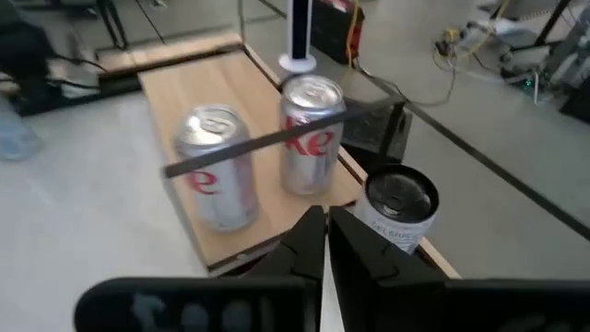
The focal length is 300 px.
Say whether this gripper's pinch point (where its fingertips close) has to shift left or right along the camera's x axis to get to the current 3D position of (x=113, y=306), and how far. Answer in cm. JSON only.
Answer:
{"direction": "left", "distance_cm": 3.1}

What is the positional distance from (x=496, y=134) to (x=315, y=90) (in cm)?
192.9

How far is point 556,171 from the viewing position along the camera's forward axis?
1.584 meters

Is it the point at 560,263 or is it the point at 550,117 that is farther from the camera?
the point at 550,117

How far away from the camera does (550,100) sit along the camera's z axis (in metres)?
2.100

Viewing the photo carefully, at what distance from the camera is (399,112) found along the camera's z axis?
10.61 inches

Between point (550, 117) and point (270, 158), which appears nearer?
point (270, 158)

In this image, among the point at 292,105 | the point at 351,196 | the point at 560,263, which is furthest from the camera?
the point at 560,263

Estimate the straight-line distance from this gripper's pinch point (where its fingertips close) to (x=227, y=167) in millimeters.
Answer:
152

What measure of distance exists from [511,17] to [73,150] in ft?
12.105

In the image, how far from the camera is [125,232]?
0.366m

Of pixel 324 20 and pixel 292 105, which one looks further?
pixel 324 20

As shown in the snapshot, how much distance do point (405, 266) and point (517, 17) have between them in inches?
147.50

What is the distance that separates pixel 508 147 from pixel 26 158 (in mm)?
2080

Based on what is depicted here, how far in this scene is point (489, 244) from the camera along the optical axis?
1.256 metres

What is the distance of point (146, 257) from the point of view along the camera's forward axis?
34.4 centimetres

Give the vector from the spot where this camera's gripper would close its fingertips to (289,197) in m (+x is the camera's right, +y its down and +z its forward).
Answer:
(-0.021, 0.017, 0.237)

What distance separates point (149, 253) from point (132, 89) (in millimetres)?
360

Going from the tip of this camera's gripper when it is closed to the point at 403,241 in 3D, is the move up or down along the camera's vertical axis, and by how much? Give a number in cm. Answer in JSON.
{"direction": "down", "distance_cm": 3.5}

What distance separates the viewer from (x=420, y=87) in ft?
7.142

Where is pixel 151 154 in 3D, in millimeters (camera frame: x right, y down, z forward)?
(-228, -20, 460)

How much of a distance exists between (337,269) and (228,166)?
0.573 ft

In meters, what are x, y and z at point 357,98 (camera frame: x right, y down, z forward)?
(0.406, -0.477, 2.065)

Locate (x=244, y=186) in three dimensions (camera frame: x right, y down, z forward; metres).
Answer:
(-0.049, 0.018, 0.274)

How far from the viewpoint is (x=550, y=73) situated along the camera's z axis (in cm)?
219.2

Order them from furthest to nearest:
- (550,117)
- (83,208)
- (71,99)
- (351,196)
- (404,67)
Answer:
(404,67), (550,117), (71,99), (83,208), (351,196)

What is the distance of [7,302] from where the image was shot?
0.306 m
